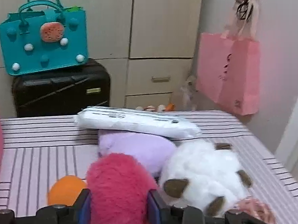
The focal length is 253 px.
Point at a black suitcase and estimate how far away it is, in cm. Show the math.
Position in the image: (61, 87)
Endpoints: (14, 102), (111, 79)
Size in the image = √((111 - 14)² + (102 - 79)²) = 100 px
Real size ≈ 36.0 cm
Distance = focal length · real size / size in the image = 253 · 36.0 / 100 = 91.1 cm
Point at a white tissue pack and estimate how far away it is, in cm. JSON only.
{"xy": [133, 121], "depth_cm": 28.1}
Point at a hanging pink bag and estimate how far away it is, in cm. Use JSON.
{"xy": [232, 73], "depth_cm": 83.4}
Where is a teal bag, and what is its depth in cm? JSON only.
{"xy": [43, 39], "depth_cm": 76.1}
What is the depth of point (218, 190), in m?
0.187
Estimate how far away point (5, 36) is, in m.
0.736
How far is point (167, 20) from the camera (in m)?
1.066
